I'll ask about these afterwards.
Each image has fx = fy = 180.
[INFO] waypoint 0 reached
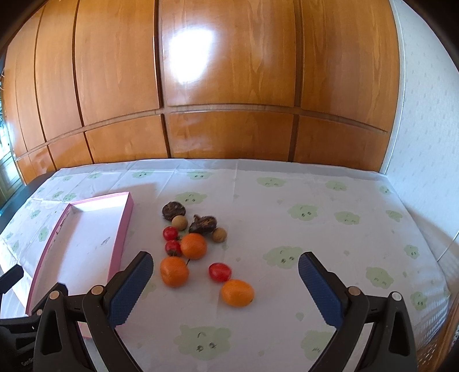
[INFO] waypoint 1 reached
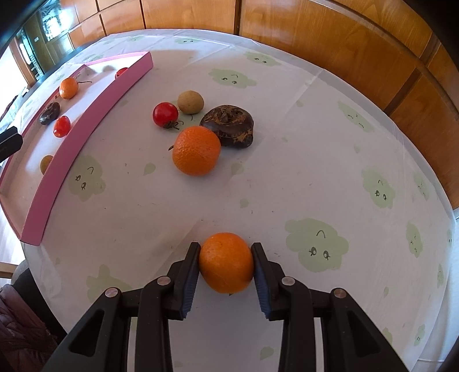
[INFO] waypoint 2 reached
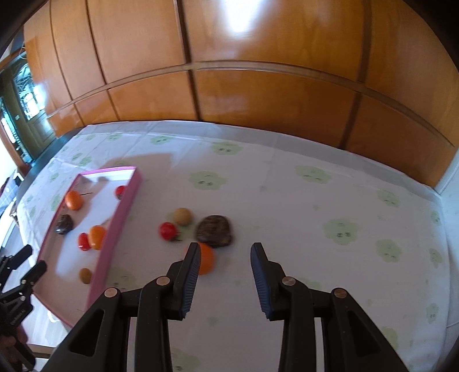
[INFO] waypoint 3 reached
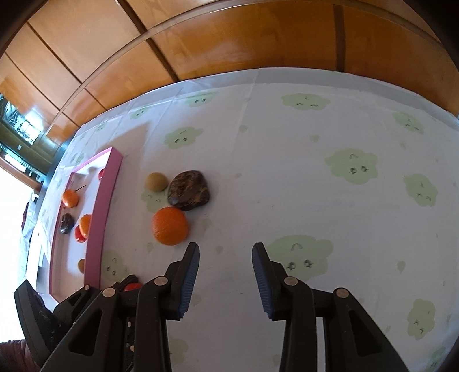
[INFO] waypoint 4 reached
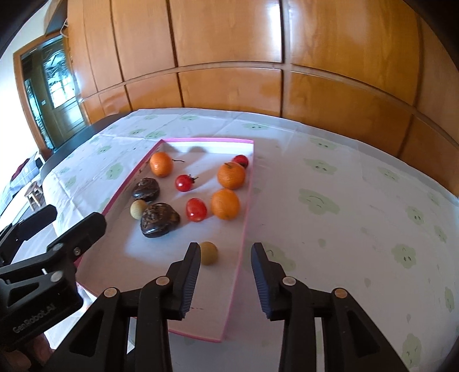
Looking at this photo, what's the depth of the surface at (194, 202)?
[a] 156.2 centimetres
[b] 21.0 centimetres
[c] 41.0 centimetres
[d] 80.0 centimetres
b
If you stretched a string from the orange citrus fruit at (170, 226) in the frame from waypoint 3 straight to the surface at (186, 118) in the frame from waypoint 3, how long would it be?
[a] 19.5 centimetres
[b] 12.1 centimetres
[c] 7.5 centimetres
a
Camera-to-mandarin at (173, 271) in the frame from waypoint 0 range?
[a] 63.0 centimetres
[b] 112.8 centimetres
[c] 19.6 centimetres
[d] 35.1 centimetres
c
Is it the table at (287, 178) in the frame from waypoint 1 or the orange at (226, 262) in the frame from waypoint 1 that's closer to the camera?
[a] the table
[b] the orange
b
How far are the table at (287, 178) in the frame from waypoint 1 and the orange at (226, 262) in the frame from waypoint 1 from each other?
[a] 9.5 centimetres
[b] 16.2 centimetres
a
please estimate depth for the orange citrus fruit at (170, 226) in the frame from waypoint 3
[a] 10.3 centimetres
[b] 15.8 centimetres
b
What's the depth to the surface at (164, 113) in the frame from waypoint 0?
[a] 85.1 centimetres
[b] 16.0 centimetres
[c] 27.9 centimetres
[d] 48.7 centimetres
d
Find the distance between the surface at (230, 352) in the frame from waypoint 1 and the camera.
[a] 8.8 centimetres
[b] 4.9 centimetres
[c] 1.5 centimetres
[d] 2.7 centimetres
a
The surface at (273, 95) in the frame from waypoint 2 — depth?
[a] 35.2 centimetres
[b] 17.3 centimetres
a
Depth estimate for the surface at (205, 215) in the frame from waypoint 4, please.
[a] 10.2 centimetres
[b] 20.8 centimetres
b
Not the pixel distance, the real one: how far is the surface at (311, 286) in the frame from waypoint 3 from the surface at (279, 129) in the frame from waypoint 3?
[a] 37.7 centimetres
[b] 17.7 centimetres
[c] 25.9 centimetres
b
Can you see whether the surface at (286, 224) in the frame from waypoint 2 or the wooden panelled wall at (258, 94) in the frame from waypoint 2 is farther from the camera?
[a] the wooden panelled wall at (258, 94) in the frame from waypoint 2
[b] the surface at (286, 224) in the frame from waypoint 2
a
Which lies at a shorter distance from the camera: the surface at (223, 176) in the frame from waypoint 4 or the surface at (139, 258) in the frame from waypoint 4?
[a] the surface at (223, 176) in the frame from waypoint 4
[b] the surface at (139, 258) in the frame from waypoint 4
b
